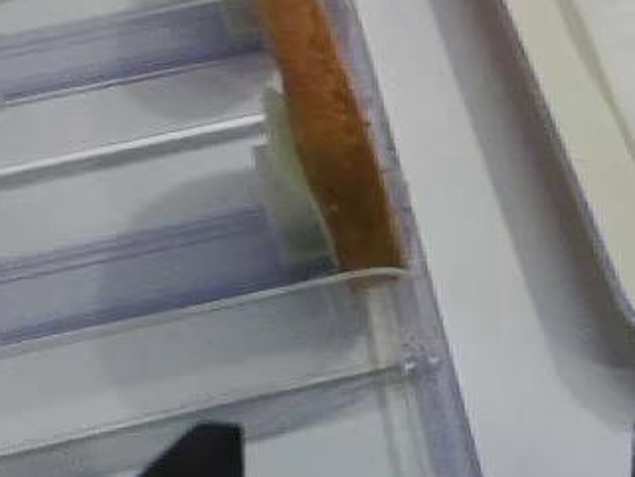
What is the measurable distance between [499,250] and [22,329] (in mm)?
165

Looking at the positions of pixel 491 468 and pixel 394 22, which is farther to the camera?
pixel 394 22

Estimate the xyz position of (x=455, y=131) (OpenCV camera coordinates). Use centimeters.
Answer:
(5.2, -4.1, 36.6)

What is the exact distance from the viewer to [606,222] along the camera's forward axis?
30.5 centimetres

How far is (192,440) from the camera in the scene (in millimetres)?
112

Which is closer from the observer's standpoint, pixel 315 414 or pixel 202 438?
pixel 202 438

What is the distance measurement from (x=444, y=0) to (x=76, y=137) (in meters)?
0.159

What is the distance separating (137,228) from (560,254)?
0.153m

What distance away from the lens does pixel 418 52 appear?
39.3 cm

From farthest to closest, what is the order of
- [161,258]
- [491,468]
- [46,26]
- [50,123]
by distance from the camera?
[46,26], [50,123], [161,258], [491,468]

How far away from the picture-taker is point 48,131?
0.399 metres

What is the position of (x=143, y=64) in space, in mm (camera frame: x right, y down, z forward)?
(-70, -71, 413)

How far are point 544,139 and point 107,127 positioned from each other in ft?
0.559

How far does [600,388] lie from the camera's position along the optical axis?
0.295 m

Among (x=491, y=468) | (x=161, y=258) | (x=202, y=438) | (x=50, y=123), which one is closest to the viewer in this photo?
(x=202, y=438)

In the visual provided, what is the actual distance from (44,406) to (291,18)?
15.0 cm

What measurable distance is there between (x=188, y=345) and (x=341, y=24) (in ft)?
0.514

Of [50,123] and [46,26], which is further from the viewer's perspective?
[46,26]

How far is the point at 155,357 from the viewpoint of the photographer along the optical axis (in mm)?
330

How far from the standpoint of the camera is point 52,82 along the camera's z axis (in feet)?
1.362

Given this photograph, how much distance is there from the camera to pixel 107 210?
1.214ft

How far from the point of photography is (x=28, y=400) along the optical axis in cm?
32.8

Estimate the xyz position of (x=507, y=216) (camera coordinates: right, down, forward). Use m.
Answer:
(0.067, -0.008, 0.339)
